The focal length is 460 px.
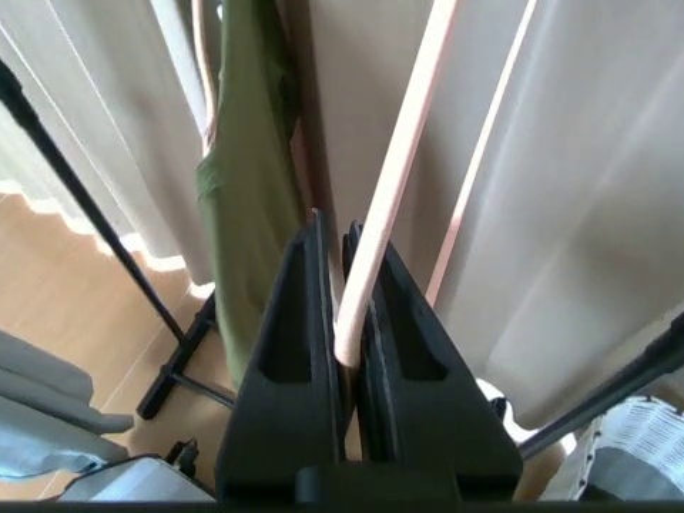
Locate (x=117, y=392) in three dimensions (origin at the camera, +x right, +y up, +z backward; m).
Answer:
(-0.553, -0.336, -1.090)

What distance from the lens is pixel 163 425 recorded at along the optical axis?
1.048m

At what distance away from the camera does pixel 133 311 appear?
3.924ft

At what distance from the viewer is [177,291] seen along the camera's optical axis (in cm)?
120.7

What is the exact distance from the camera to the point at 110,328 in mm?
1178

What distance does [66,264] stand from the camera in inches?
50.85

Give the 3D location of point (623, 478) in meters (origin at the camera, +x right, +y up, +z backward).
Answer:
(0.462, -0.365, -0.788)

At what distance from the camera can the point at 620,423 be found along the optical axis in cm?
74.3

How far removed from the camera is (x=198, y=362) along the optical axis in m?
1.117

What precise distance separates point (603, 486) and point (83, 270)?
1328mm

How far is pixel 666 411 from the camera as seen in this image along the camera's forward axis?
2.277 feet

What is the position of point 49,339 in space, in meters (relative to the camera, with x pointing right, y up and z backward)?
(-0.794, -0.227, -1.181)

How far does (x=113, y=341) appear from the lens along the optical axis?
1.161 m
